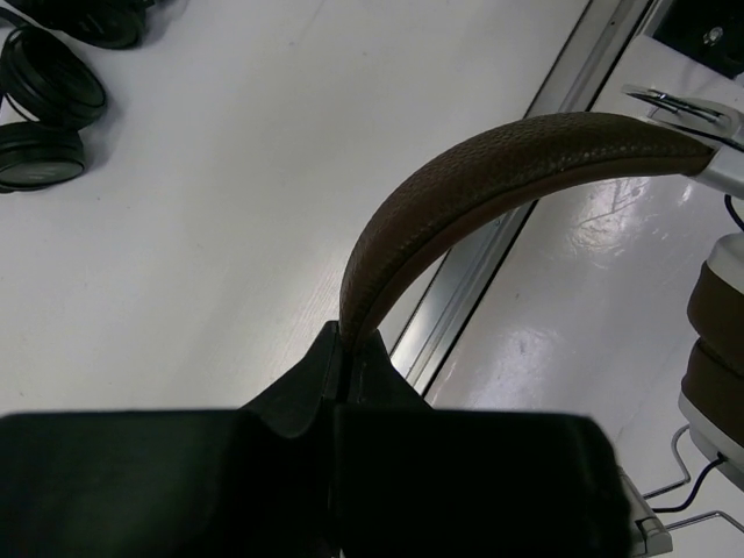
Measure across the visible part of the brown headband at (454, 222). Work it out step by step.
True size ≈ 7.8 cm
Edge pixels: (342, 280), (647, 123)
Apparent size = √((647 - 342)² + (280 - 123)²) = 343 px
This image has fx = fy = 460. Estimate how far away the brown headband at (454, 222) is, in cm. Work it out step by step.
Depth = focal length · true size / apparent size = 460 · 7.8 / 343 = 10.5 cm
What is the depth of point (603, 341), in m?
0.358
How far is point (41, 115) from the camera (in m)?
0.338
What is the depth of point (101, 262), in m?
0.396
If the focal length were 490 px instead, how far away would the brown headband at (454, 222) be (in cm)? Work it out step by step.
Depth = focal length · true size / apparent size = 490 · 7.8 / 343 = 11.1 cm
